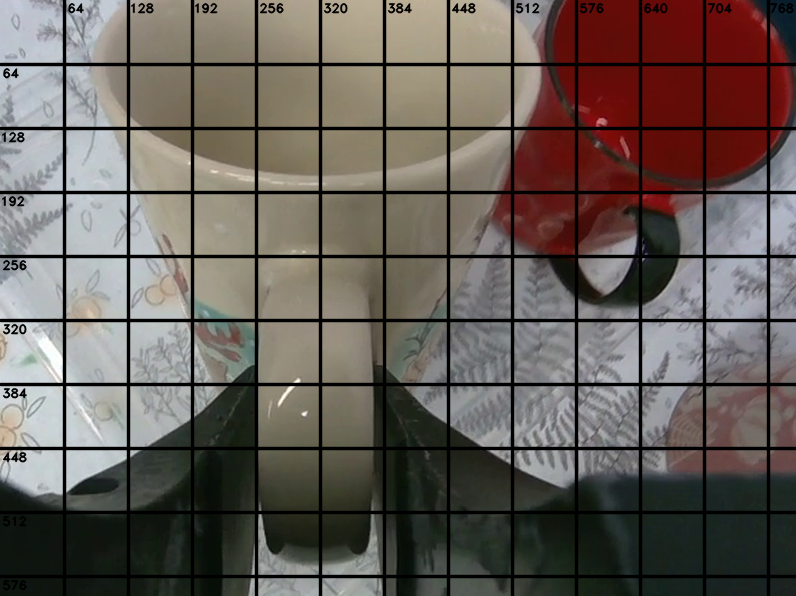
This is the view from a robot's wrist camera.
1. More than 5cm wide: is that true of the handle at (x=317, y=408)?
No
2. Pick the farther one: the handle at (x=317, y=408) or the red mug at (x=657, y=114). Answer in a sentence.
Of the pair the handle at (x=317, y=408) and the red mug at (x=657, y=114), the one farther out is the red mug.
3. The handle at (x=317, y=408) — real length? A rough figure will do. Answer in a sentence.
The longest visible dimension of the handle at (x=317, y=408) is 5cm.
